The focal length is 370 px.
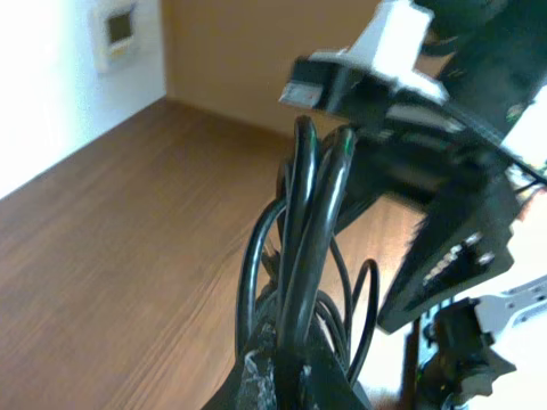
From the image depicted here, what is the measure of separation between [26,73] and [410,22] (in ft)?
2.251

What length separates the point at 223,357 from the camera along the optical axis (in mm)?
506

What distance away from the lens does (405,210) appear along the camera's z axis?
81.1 centimetres

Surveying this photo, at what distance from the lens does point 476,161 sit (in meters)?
0.166

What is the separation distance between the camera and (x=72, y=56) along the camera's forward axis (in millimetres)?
716

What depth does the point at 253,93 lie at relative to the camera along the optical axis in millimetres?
961

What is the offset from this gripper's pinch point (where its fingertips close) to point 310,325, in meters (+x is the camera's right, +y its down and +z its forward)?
(0.003, -0.008, -0.016)

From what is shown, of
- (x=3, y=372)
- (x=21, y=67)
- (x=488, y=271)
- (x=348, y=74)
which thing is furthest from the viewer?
(x=21, y=67)

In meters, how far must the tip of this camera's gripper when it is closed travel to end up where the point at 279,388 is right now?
0.032

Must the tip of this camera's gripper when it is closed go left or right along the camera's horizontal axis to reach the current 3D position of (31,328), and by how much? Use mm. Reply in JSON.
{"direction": "left", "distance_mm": 323}

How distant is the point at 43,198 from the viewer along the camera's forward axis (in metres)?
0.688

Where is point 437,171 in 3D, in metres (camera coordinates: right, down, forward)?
(0.080, -0.016, 0.176)

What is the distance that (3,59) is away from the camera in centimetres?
60.0

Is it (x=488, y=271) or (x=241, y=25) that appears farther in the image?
(x=241, y=25)

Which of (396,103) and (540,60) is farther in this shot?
(540,60)

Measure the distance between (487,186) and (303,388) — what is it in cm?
14.2

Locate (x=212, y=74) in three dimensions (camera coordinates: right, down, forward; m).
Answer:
(-0.157, -0.340, 0.973)

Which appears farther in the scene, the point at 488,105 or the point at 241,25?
the point at 241,25

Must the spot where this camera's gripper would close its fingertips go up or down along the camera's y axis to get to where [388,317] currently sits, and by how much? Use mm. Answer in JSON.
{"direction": "down", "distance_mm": 22}

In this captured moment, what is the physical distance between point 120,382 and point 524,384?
0.571 meters

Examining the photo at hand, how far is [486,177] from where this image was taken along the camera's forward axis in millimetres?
165

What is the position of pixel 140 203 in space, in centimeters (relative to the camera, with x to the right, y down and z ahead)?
(-24.9, -0.3, 71.2)

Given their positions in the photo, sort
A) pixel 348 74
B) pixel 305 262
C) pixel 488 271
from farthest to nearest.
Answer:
1. pixel 488 271
2. pixel 348 74
3. pixel 305 262

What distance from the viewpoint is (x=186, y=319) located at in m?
0.542

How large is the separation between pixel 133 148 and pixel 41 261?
0.337m

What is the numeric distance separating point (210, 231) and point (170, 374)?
0.863 feet

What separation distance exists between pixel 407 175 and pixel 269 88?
79.9 cm
